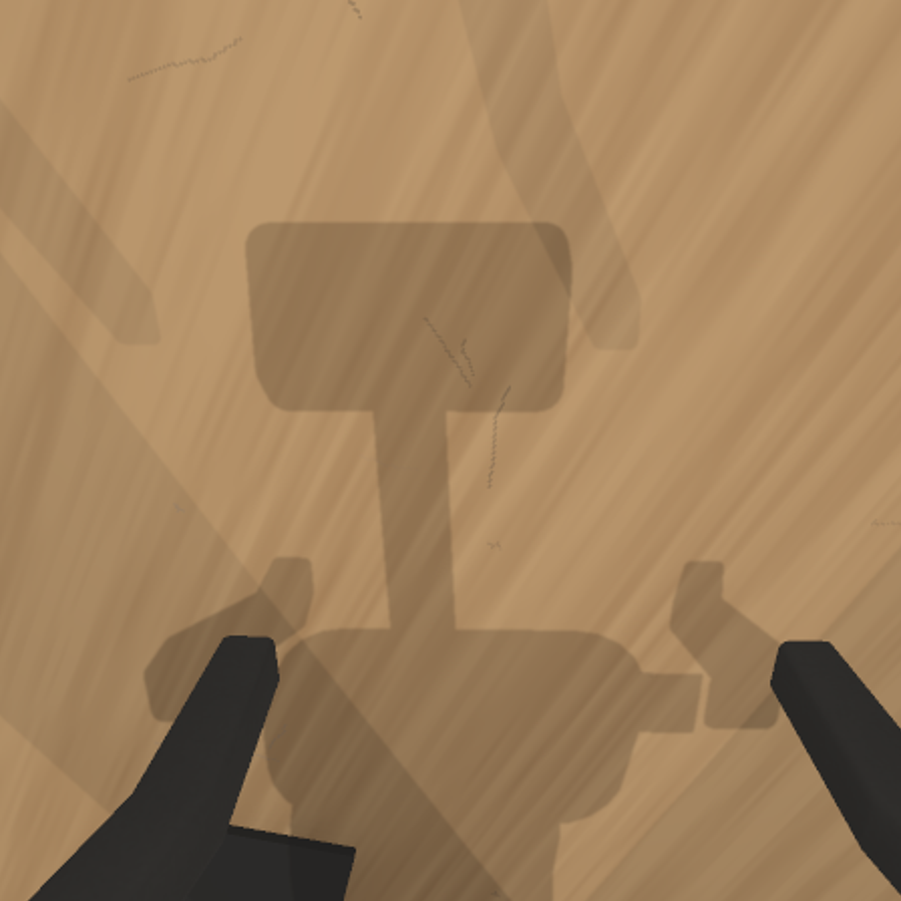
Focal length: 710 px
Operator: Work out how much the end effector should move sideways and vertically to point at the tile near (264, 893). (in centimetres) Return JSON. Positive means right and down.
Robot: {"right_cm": -6.5, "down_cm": 11.1}
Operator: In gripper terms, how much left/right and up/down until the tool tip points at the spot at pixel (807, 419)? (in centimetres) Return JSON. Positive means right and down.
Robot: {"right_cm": 5.9, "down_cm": -2.6}
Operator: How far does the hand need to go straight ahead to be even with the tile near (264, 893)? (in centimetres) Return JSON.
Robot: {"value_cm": 3.5}
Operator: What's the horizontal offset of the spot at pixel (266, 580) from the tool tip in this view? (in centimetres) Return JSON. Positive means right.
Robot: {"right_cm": -5.5}
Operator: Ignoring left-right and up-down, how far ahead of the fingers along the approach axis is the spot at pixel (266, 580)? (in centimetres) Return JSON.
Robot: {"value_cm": 4.2}
